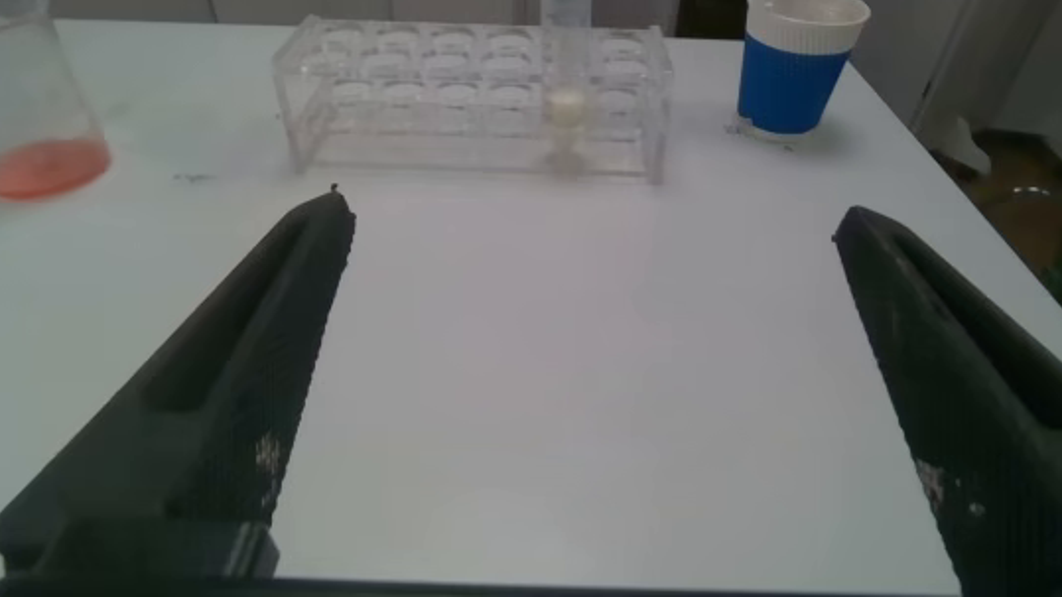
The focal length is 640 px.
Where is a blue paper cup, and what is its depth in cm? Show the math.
Position in the image: (796, 48)
Endpoints: (743, 57), (842, 67)
Size in the image = √((842 − 743)² + (67 − 57)²) = 100 px
Real size ≈ 6.4 cm
Distance from the camera = focal length × real size ÷ size in the image = 640 × 6.4 ÷ 100 = 41.0 cm
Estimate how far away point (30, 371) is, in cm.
28.7
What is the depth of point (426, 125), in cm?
40.2
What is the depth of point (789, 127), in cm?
44.7
